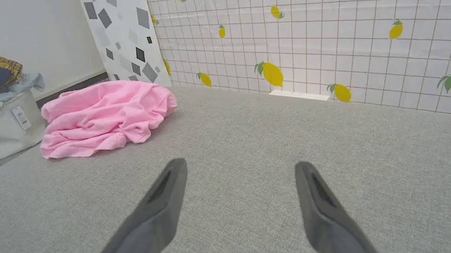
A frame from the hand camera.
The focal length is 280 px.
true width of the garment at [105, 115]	9.7 centimetres
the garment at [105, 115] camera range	38.1 centimetres
